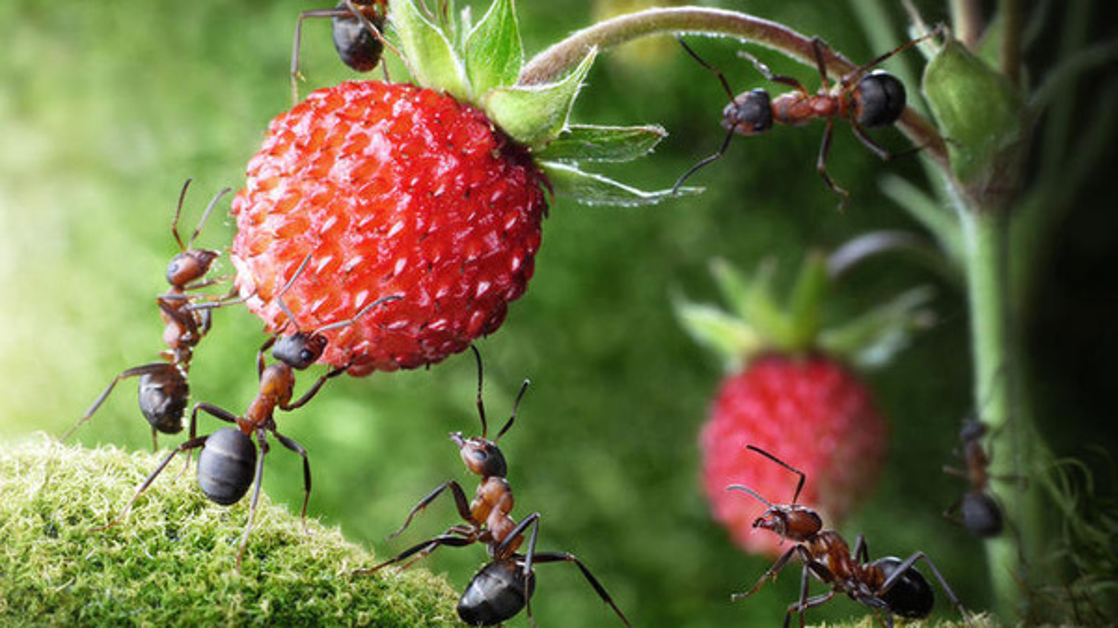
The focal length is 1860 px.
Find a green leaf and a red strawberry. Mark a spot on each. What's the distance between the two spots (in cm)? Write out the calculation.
Green leaf: pixel (602, 189), depth ≈ 8.0 cm
Red strawberry: pixel (386, 224), depth ≈ 7.8 cm
Difference in the image plane ≈ 0.9 cm
Depth difference = 8.0 - 7.8 = 0.2 cm
Total distance = sqrt(difference in the image plane^2 + depth difference^2) = sqrt(0.9^2 + 0.2^2) = 0.9 cm
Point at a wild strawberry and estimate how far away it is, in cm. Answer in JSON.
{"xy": [790, 401], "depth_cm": 11.1}
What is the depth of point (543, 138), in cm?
8.0
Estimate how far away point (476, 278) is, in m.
0.079
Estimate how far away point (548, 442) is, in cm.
12.6
